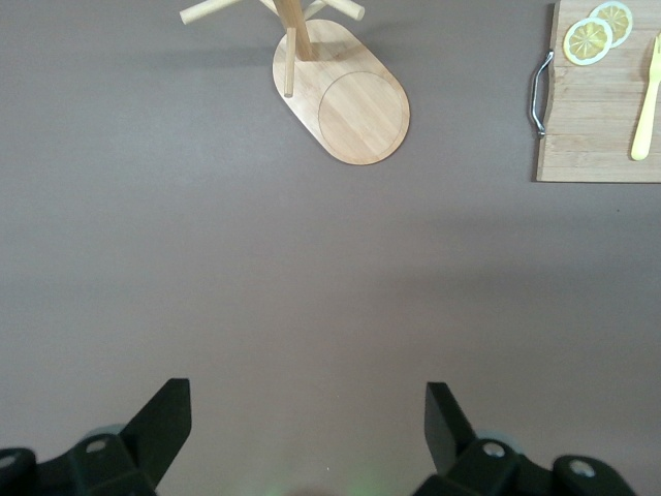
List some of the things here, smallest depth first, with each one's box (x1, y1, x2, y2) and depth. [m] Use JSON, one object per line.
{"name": "lemon slice", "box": [563, 18, 613, 66], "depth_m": 0.529}
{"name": "wooden cutting board", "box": [537, 0, 661, 183], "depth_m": 0.551}
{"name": "wooden mug rack", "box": [180, 0, 410, 165], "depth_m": 0.559}

